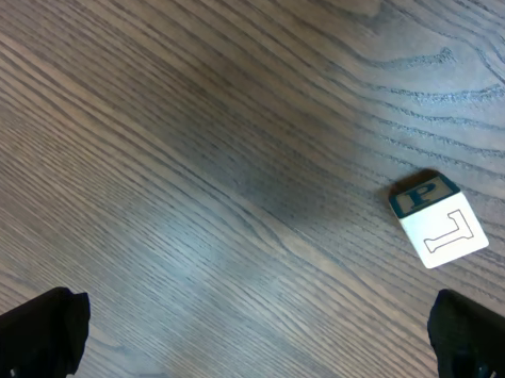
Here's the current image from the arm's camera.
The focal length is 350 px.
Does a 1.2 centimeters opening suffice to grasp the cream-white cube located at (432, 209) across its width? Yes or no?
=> No.
